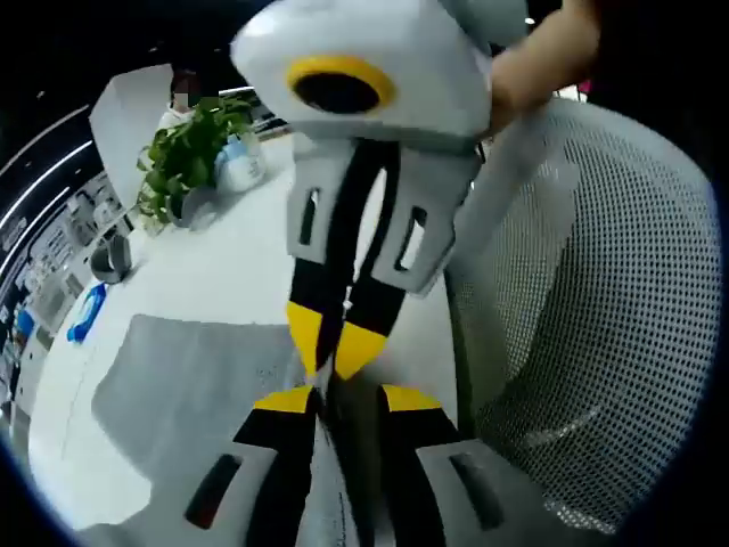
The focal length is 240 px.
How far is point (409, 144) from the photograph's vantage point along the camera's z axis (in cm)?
8.1

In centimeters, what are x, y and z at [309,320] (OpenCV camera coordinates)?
(-2.3, 2.2, 11.8)

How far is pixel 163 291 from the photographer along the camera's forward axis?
0.30 meters

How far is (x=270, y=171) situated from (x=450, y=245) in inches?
27.85

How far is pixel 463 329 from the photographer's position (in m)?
0.20

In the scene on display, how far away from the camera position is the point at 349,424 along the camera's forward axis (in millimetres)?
142

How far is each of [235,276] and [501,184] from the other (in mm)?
319

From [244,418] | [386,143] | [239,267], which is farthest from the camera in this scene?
[239,267]

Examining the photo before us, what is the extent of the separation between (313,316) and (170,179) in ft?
1.95

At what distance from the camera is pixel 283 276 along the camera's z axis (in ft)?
0.89

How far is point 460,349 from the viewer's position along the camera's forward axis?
0.607 ft

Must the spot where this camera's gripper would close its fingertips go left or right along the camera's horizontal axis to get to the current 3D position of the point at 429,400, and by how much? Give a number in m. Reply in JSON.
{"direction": "right", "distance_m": 0.034}

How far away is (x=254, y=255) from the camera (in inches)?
12.47

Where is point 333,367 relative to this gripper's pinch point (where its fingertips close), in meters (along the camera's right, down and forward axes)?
(-0.010, 0.000, 0.005)

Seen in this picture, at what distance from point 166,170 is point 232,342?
51.8cm

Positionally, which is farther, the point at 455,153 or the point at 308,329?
the point at 308,329

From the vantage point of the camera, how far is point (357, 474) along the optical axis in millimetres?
114

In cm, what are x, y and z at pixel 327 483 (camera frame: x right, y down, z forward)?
(-1.7, 12.9, 10.9)

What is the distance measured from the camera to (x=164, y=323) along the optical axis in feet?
0.81

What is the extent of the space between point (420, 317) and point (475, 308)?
0.170 feet

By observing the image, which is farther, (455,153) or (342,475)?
(342,475)

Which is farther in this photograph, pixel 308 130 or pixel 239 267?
pixel 239 267

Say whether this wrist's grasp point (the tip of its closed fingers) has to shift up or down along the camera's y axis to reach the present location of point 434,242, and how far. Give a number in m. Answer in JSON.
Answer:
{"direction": "up", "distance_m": 0.064}

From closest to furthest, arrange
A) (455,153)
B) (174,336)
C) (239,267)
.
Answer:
(455,153) → (174,336) → (239,267)

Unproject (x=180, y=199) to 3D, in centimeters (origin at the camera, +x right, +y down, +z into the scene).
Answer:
(-44.4, -19.7, 47.4)

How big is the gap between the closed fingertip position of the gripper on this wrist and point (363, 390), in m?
0.05
